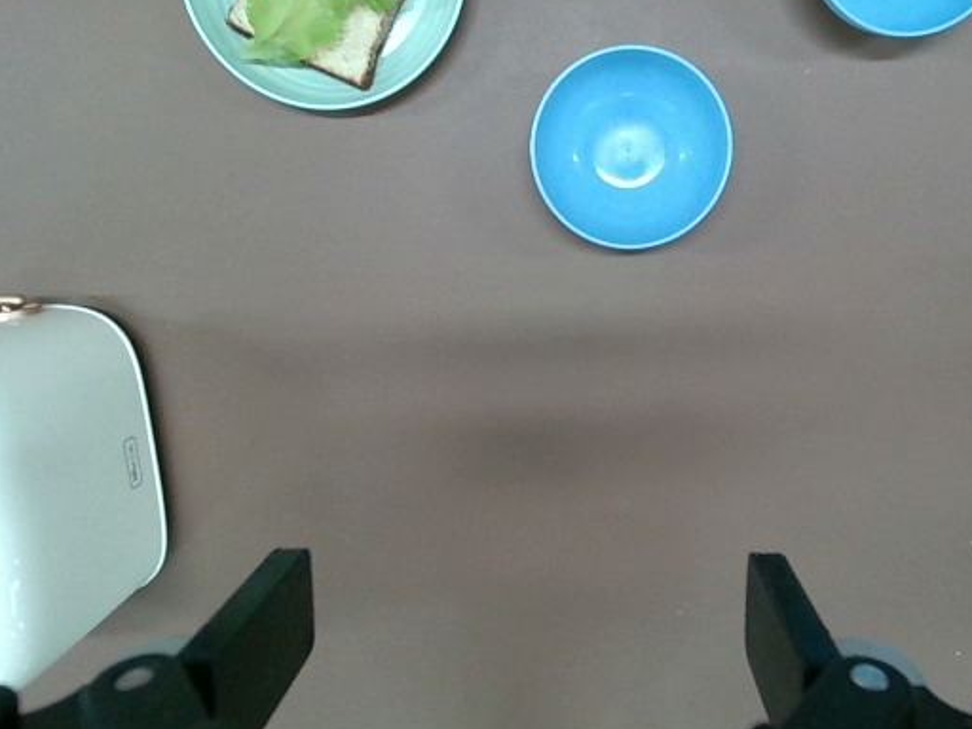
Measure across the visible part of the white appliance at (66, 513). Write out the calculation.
Physical span ≈ 23.8 cm
Edges: (66, 304), (66, 652)
Span in the image = 652 − 304 = 348 px
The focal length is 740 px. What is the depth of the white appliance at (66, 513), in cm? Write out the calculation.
Distance from the camera = focal length × physical span ÷ span in the image = 740 × 23.8 ÷ 348 = 50.6 cm
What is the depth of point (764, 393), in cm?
57.0
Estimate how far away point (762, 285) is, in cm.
55.7
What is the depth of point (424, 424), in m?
0.58
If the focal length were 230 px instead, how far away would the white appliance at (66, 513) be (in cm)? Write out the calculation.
Distance from the camera = focal length × physical span ÷ span in the image = 230 × 23.8 ÷ 348 = 15.7 cm
